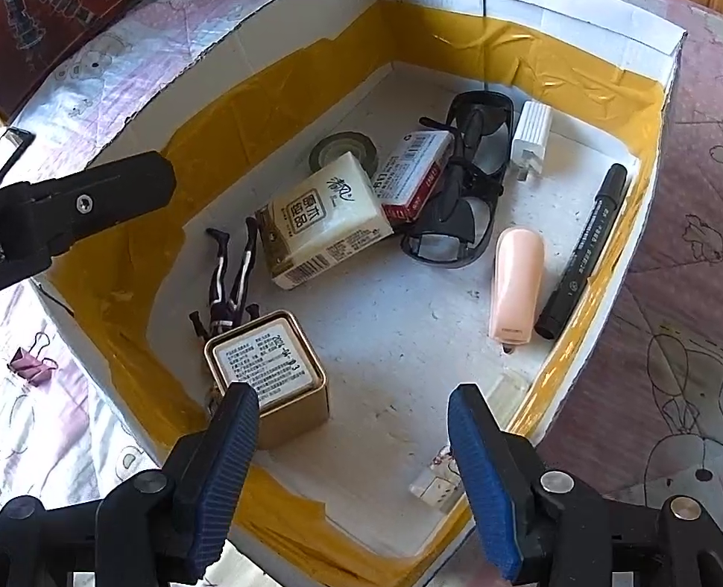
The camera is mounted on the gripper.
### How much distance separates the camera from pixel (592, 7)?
approximately 20.0 centimetres

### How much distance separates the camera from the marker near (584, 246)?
approximately 24.7 centimetres

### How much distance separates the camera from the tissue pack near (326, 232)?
approximately 25.4 centimetres

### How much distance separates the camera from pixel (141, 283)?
approximately 25.8 centimetres

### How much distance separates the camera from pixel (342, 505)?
approximately 22.1 centimetres

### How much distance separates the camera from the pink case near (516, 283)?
approximately 22.2 centimetres

